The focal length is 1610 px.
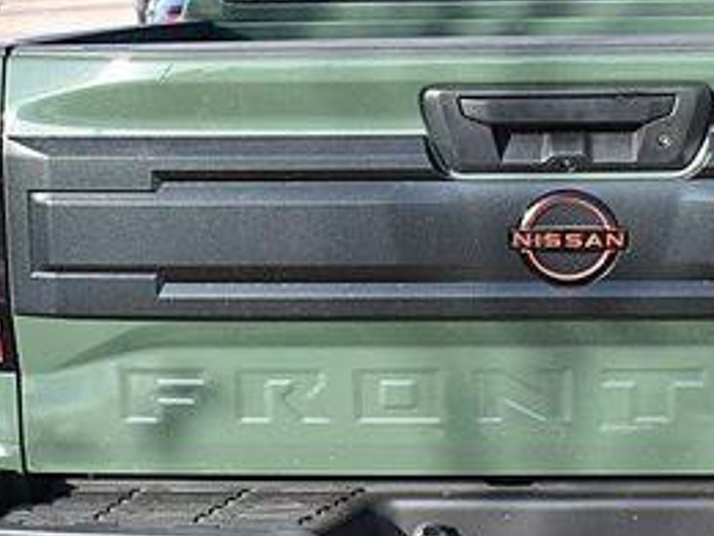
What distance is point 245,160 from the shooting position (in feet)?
8.69

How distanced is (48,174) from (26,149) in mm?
56

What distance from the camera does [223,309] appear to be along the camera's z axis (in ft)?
8.81

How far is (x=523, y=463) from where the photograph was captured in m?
2.72

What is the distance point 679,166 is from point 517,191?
10.6 inches

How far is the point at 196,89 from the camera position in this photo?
2654 millimetres

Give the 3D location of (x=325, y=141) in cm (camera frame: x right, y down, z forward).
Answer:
(-5, -21, 265)

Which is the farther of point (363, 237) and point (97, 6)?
point (97, 6)

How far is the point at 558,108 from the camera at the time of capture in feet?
8.60

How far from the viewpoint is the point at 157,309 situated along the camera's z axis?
2700mm

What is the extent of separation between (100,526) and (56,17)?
111 ft

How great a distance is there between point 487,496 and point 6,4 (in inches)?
1795

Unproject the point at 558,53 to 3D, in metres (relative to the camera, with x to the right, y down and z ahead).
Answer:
(0.33, -0.35, 2.64)

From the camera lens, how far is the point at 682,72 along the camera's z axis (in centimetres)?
258

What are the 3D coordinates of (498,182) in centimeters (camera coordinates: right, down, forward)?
(23, -14, 264)

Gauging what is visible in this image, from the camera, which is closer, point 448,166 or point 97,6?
point 448,166

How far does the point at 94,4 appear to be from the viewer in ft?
134

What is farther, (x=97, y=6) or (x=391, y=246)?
(x=97, y=6)

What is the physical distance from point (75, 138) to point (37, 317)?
0.31 m

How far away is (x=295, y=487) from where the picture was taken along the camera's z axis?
2.80 meters

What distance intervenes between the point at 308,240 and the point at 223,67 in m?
0.31
